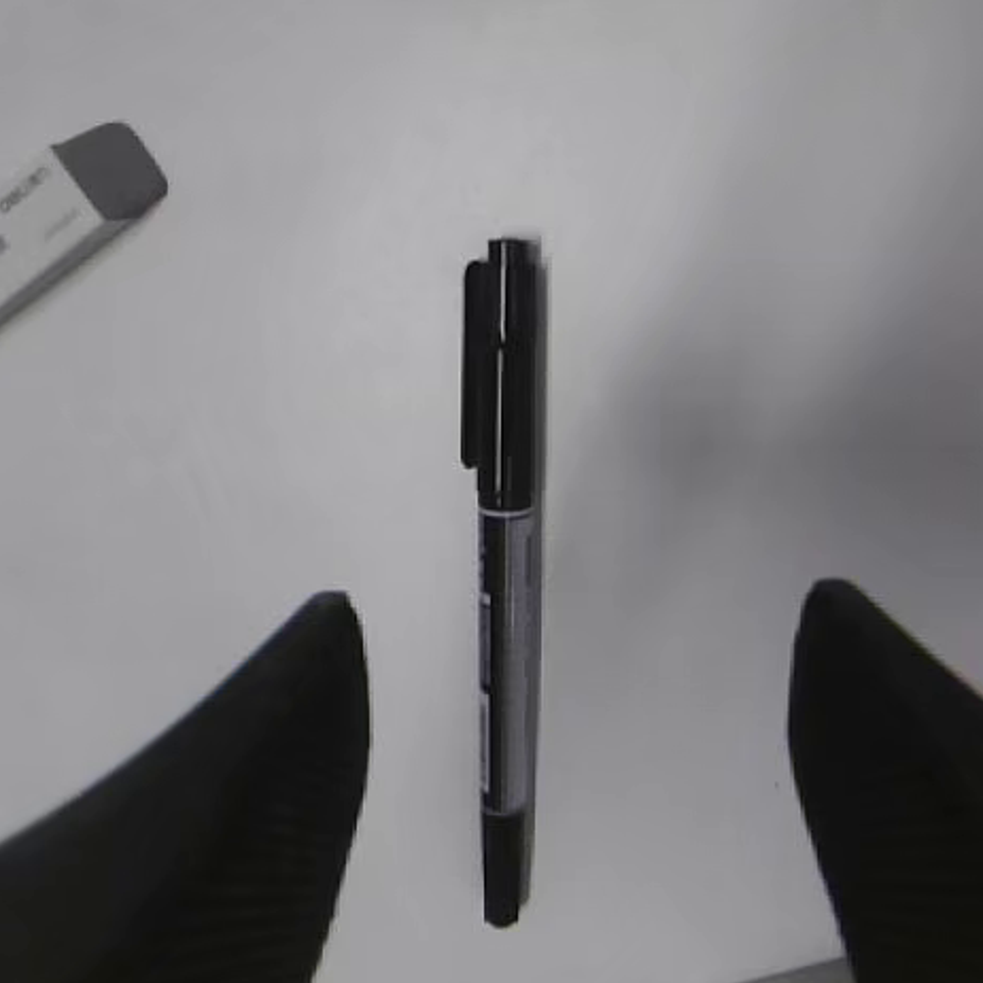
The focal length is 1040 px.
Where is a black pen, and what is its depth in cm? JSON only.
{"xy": [506, 289], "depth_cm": 18.6}
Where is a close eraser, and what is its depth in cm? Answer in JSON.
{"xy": [66, 204], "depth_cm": 18.9}
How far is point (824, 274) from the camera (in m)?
0.188
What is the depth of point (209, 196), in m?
0.196
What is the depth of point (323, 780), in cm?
10.3
